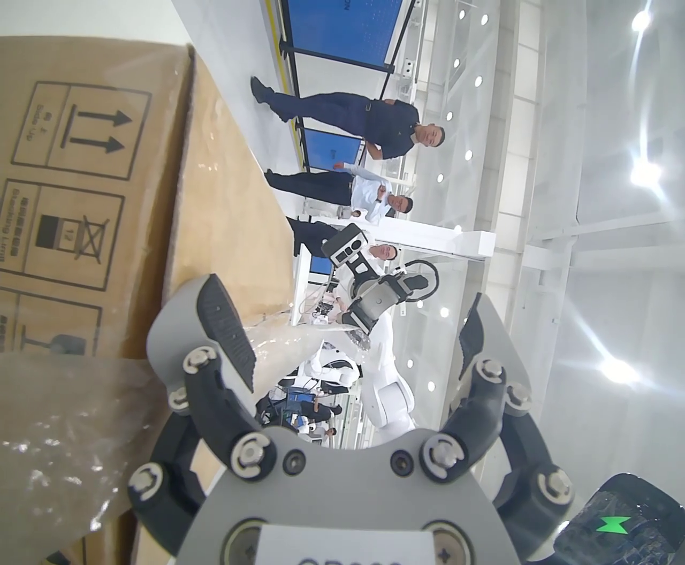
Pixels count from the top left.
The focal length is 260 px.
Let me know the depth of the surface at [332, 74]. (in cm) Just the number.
264.8
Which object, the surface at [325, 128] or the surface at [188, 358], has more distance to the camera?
surface at [325, 128]
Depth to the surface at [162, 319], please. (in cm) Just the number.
8.5
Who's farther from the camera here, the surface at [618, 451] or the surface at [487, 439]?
surface at [618, 451]
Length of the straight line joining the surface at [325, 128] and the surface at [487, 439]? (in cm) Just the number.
419.7
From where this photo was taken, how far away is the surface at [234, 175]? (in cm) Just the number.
13.7
